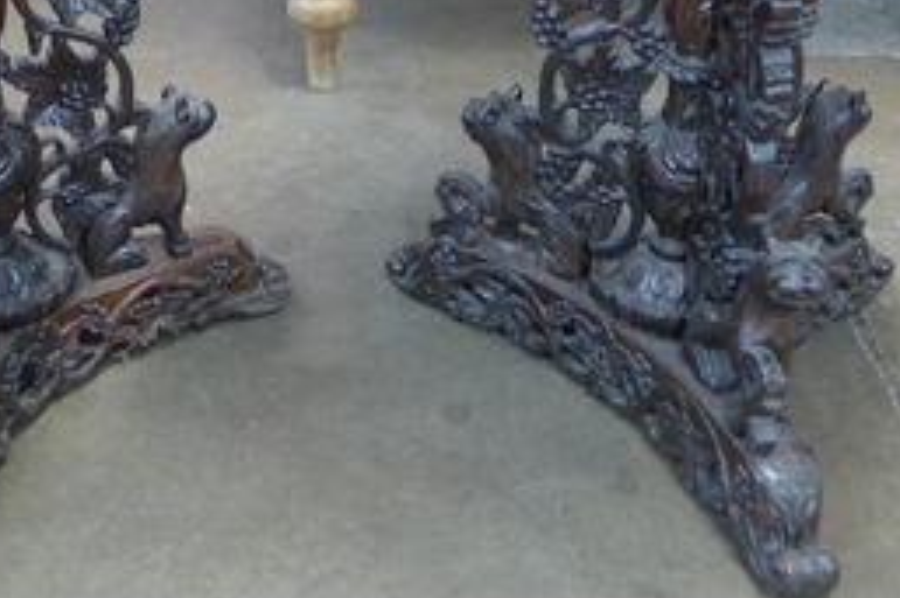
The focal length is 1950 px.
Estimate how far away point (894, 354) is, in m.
1.599
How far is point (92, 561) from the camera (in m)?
1.370
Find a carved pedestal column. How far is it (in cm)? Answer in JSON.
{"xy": [730, 124], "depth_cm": 148.0}
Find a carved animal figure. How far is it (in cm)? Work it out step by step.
Position in the image: (148, 187)
Endpoints: (99, 274), (190, 96)
Size in pixels = √((190 − 99)² + (274 − 96)²) = 200 px
True size ≈ 16.3 cm
Distance from the camera = focal length × true size ÷ size in pixels = 1950 × 16.3 ÷ 200 = 158.9 cm
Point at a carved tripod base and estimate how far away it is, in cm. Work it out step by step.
Position in the image: (649, 400)
Endpoints: (435, 239), (835, 557)
Size in pixels = √((835 − 435)² + (557 − 239)²) = 511 px
True size ≈ 38.6 cm
Distance from the camera = focal length × true size ÷ size in pixels = 1950 × 38.6 ÷ 511 = 147.3 cm
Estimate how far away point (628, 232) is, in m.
1.566
